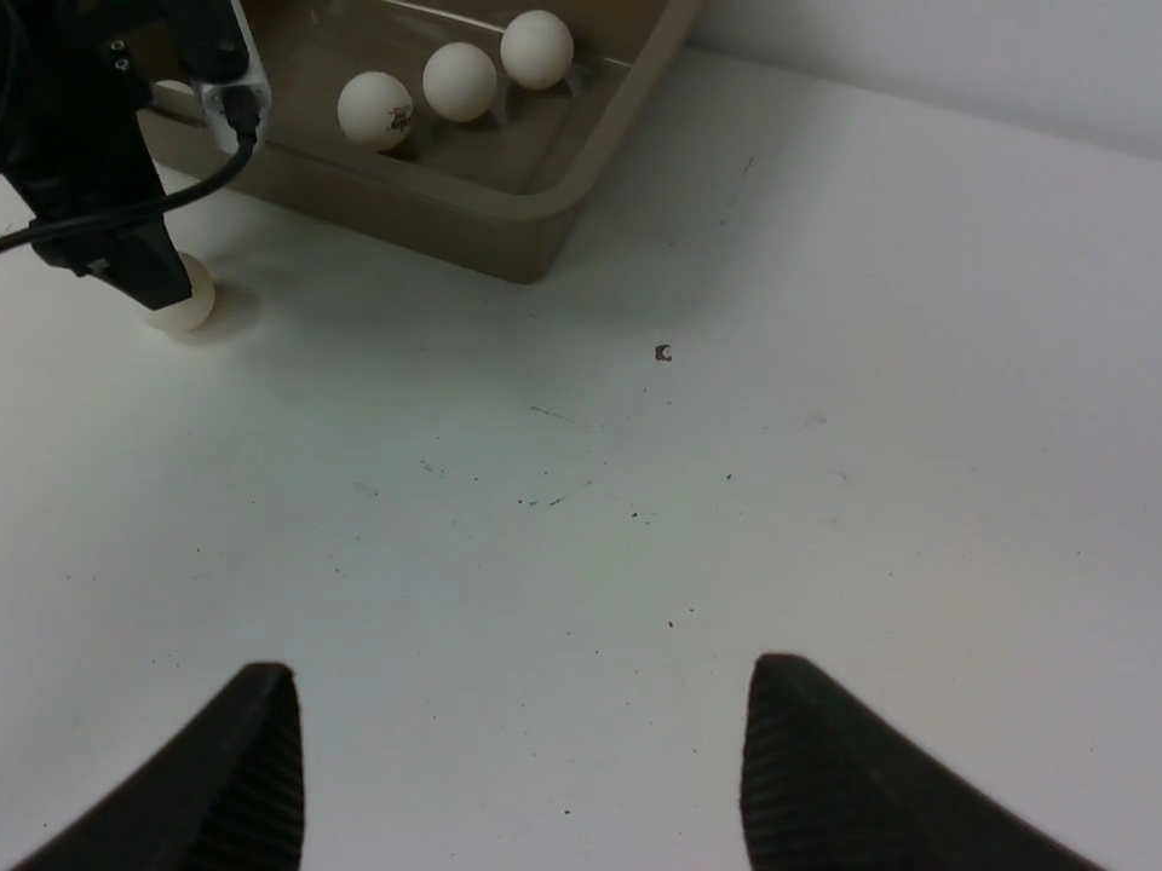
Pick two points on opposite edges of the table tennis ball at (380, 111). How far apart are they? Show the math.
Physical size ≈ 4.0 cm
Edges: (338, 111), (413, 111)
Apparent size = 413 - 338 = 75 px
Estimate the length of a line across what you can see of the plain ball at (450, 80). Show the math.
Physical size ≈ 3.9 cm
Edges: (424, 76), (496, 88)
Apparent size = sqrt((496 - 424)^2 + (88 - 76)^2) = 73 px
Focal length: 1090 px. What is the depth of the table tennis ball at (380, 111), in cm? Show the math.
Distance from the camera = focal length * physical size / apparent size = 1090 * 4.0 / 75 = 58.1 cm
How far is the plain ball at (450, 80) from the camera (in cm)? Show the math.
Distance from the camera = focal length * physical size / apparent size = 1090 * 3.9 / 73 = 58.2 cm
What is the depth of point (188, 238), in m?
0.59
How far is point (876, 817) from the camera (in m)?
0.08
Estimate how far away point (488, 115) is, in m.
0.61
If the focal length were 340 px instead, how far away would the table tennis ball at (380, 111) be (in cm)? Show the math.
Distance from the camera = focal length * physical size / apparent size = 340 * 4.0 / 75 = 18.1 cm
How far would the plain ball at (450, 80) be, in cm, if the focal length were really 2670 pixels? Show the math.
Distance from the camera = focal length * physical size / apparent size = 2670 * 3.9 / 73 = 142.6 cm
